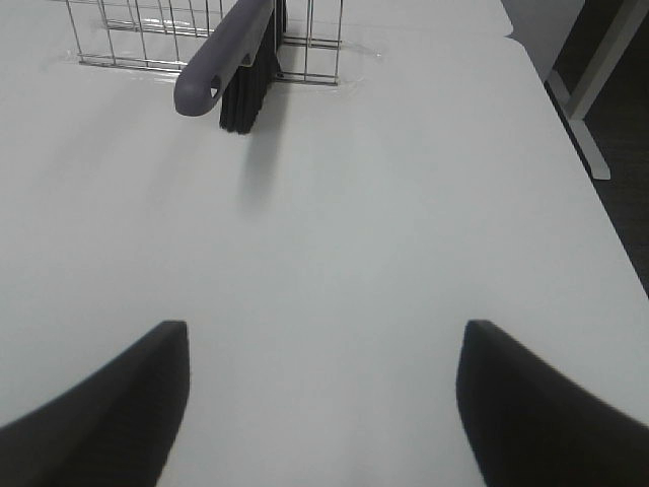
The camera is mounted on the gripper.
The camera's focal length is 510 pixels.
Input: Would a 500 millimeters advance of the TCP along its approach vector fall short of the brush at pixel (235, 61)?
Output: no
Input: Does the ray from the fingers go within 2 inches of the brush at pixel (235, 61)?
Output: no
